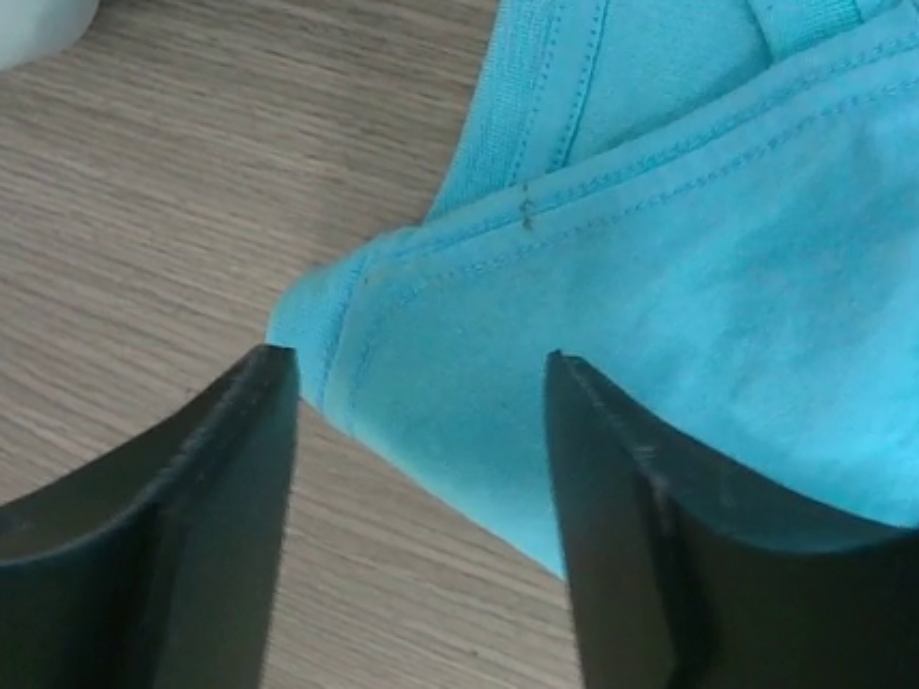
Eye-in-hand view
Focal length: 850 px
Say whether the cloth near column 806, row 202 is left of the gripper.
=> No
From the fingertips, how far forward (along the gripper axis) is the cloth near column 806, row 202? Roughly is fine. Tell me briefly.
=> Close to 1 in.
